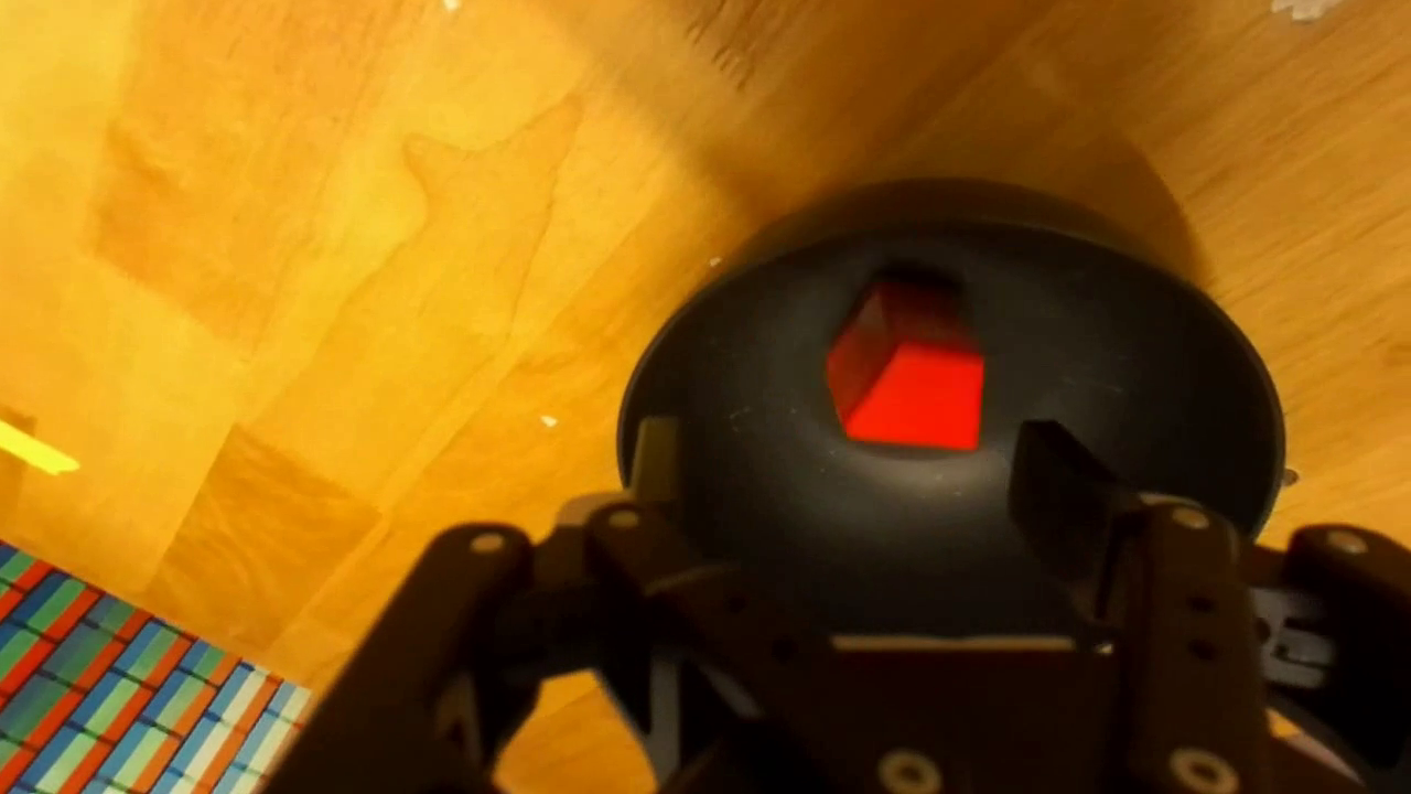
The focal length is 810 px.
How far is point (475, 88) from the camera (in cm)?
23.7
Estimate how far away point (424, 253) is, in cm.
27.8
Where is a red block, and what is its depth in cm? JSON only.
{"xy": [904, 356], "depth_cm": 21.4}
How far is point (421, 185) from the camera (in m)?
0.262
